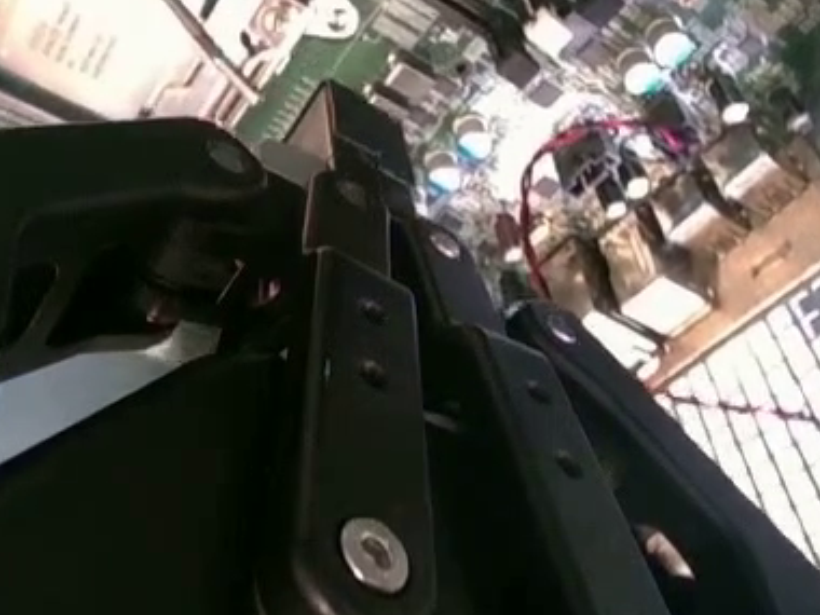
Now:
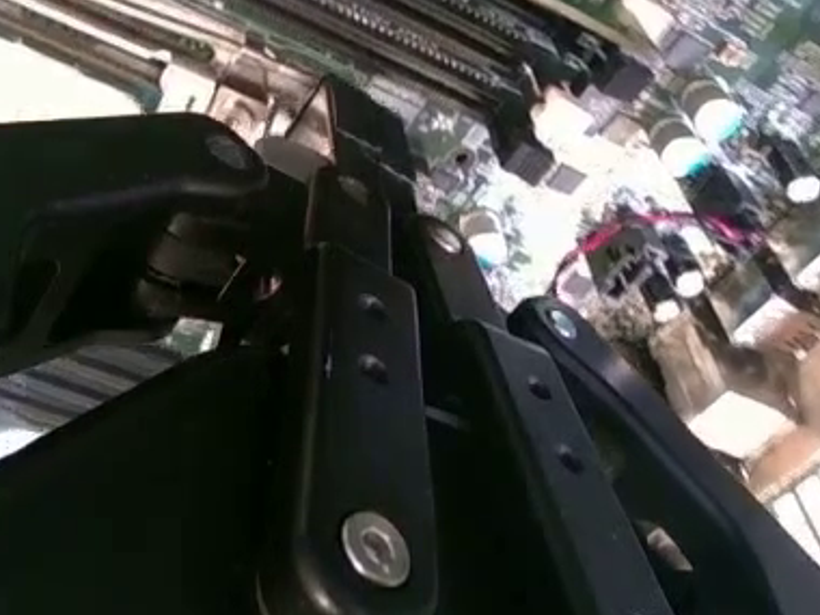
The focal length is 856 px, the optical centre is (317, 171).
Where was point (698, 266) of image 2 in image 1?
[645, 174]
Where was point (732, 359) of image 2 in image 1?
[666, 256]
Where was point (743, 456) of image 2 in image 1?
[667, 332]
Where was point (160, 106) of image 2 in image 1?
[218, 3]
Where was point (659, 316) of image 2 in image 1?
[609, 214]
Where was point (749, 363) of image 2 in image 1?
[679, 260]
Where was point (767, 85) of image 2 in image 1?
[714, 26]
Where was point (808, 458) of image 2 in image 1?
[718, 334]
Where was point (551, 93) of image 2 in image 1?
[542, 13]
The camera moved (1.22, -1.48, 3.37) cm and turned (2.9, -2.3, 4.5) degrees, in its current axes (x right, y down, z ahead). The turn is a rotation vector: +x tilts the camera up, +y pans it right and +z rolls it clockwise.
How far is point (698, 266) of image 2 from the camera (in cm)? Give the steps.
Match in image 1: (645, 174)
Lens distortion: small
Without the rotation = (645, 174) rotated by (-2.9, 2.3, -4.5) degrees = (686, 190)
Shift in y = 190 - 266 = -76 px
Pixels from centre = 190 - 171 = 19 px
Depth = (focal length × move down - pixels from centre × move ahead) / shift = (856 × (-1.48) - 19 × 3.37) / (-76) = (-1266.88 - 64.03) / (-76) = -1330.91 / (-76) = 17.5 cm
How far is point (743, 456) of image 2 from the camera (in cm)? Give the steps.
Match in image 1: (667, 332)
Lens distortion: small
Without the rotation = (667, 332) rotated by (-2.9, 2.3, -4.5) degrees = (725, 350)
Shift in y = 350 - 456 = -106 px
Pixels from centre = 350 - 171 = 179 px
Depth = (focal length × move down - pixels from centre × move ahead) / shift = (856 × (-1.48) - 179 × 3.37) / (-106) = (-1266.88 - 603.23) / (-106) = -1870.11 / (-106) = 17.6 cm
